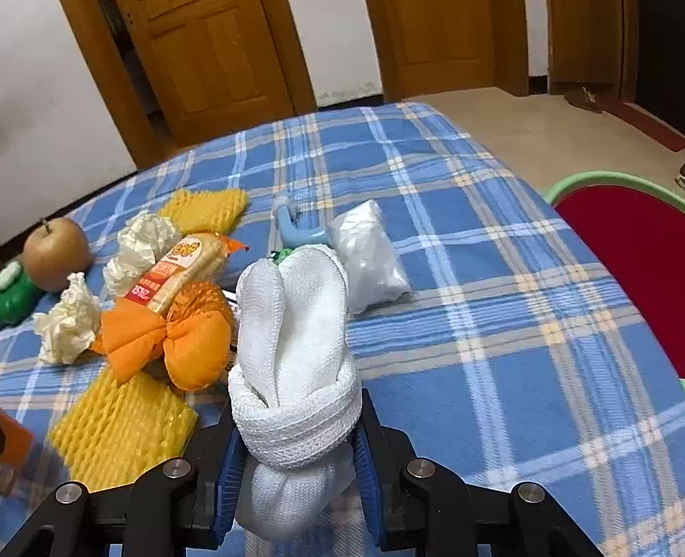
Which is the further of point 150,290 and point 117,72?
point 117,72

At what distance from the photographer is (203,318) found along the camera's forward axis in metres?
0.16

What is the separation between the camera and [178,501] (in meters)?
0.06

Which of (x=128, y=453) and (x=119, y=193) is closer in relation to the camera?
(x=128, y=453)

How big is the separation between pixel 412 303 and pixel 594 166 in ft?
5.17

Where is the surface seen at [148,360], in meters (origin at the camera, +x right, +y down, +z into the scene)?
(-0.087, 0.037, 0.147)

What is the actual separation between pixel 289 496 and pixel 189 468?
0.099ft

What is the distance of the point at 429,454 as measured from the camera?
0.14m

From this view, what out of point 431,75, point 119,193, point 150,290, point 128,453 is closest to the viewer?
point 128,453

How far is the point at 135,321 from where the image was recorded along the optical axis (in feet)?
0.50

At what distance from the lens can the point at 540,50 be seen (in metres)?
1.70

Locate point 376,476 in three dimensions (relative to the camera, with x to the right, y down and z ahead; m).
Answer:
(0.008, 0.043, 0.072)

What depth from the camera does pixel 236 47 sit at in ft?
5.29

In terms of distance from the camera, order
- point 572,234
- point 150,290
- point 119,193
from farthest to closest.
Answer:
point 119,193 > point 572,234 > point 150,290

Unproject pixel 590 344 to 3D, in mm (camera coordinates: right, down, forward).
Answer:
(132, 31, 160)

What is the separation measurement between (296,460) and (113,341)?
0.12 m

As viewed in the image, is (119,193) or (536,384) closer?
(536,384)

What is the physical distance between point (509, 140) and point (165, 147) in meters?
1.93

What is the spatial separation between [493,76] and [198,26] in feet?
5.85

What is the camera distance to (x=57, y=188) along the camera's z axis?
153.5cm

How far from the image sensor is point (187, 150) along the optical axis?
2013 millimetres

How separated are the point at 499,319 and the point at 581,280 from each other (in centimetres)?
6.6

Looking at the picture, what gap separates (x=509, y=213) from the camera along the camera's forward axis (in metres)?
0.24
